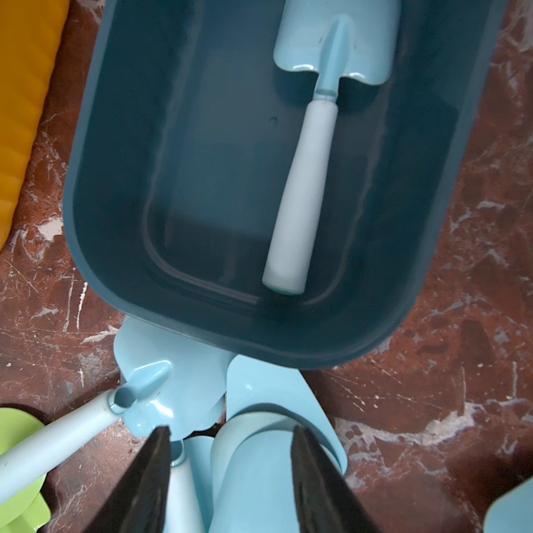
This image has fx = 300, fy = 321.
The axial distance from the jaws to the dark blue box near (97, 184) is 0.09 meters.
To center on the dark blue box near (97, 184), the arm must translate left.
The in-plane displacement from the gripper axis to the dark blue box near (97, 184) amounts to 0.07 meters left and 0.05 meters up.
